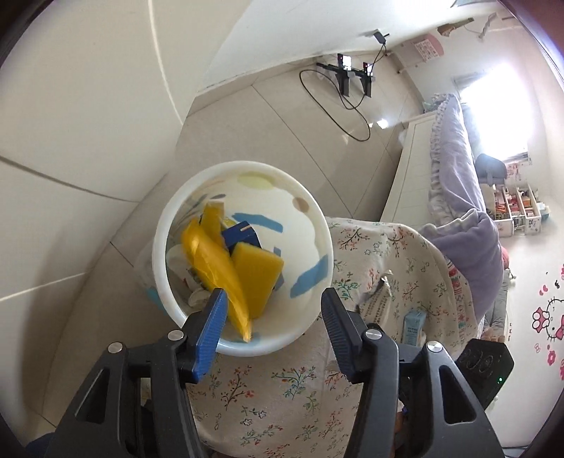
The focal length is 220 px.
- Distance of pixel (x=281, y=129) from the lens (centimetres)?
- ~63.7 centimetres
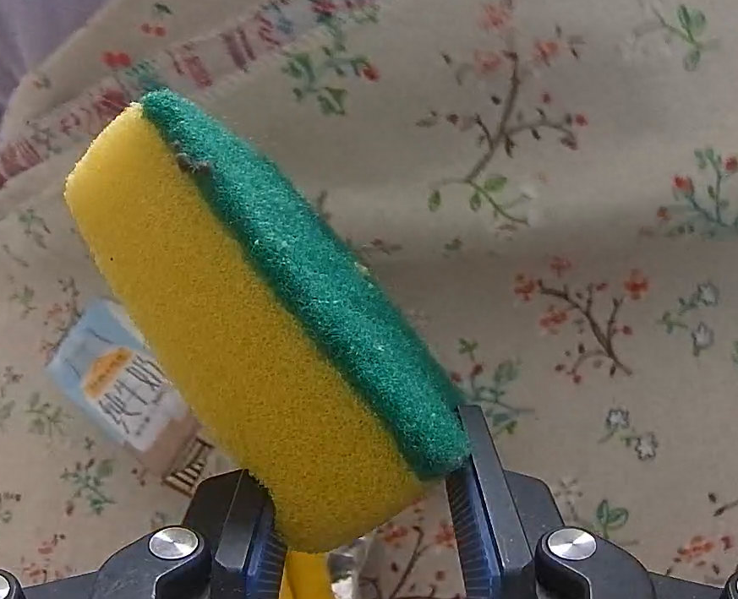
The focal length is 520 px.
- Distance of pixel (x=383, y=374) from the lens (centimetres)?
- ~8.9 centimetres
